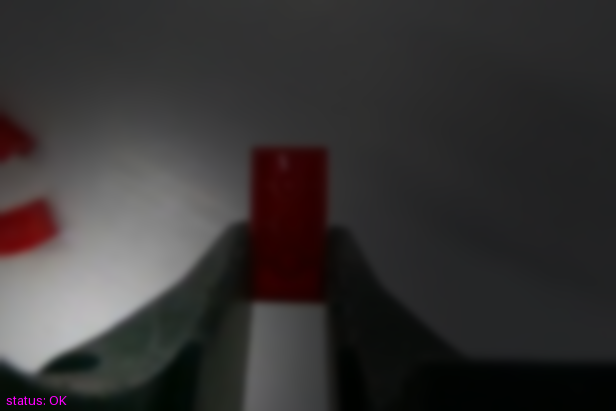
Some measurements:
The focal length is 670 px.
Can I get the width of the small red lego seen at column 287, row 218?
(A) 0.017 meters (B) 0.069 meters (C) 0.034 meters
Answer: (A) 0.017 meters
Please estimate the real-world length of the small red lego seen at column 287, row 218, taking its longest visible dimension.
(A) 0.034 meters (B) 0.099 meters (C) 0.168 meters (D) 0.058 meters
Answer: (A) 0.034 meters
